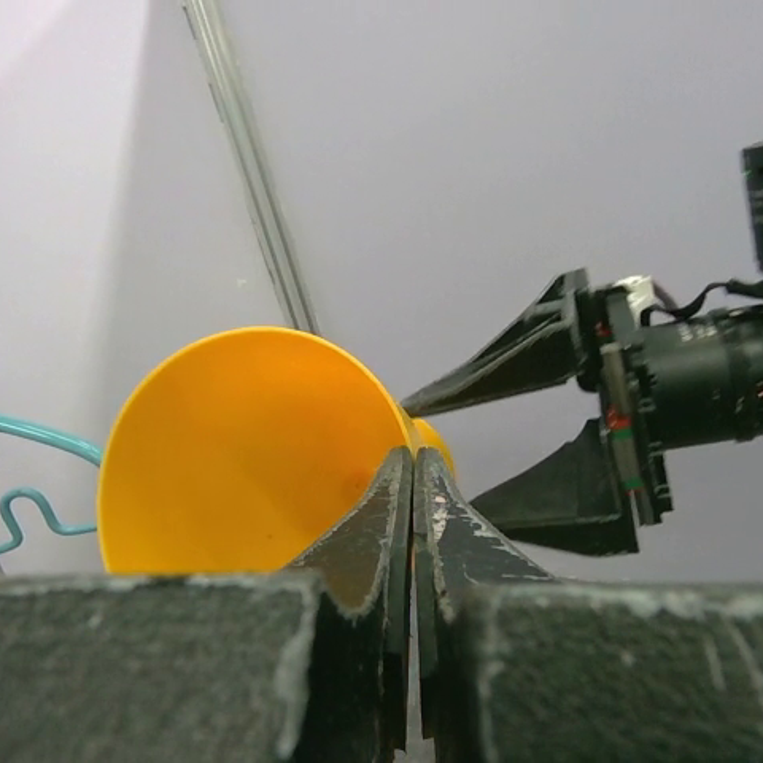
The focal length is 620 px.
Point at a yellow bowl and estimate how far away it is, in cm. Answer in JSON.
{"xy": [250, 441], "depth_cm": 17.7}
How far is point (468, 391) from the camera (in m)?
0.245
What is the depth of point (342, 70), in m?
0.743
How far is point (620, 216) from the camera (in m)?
0.633
